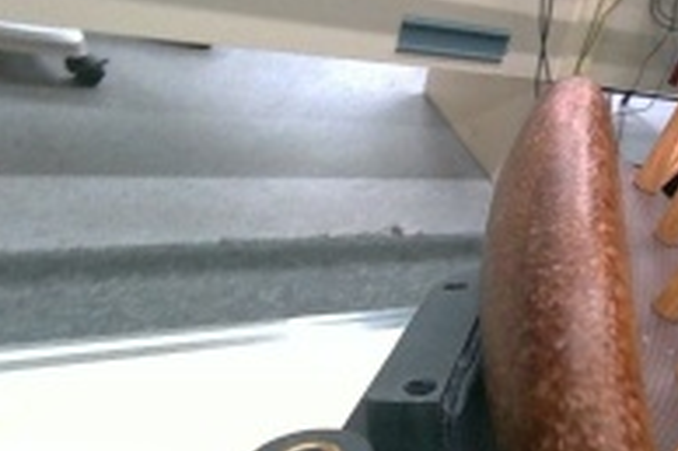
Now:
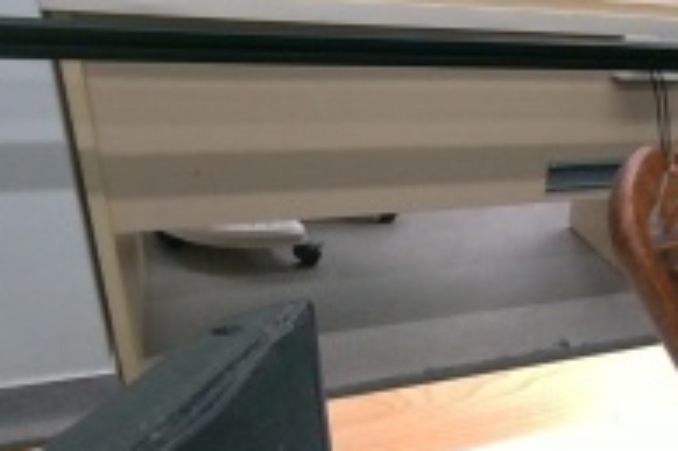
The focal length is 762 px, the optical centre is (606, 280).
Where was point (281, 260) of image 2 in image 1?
[48, 72]
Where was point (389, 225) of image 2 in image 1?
[201, 54]
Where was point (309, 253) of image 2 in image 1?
[87, 69]
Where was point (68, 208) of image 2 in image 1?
out of view
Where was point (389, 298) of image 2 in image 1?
[189, 144]
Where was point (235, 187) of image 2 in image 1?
out of view
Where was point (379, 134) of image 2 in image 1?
out of view
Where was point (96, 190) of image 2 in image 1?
out of view
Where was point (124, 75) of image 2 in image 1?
out of view
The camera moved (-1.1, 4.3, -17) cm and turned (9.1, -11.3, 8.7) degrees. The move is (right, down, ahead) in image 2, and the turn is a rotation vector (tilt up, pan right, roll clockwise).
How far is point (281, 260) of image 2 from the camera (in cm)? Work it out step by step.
Same point in image 1: (48, 72)
Lens distortion: too large to triangulate
Depth by eye ≈ 190.9 cm
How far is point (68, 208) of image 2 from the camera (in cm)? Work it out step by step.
Same point in image 1: out of view, so can't triangulate
Depth by eye ≈ 117.7 cm
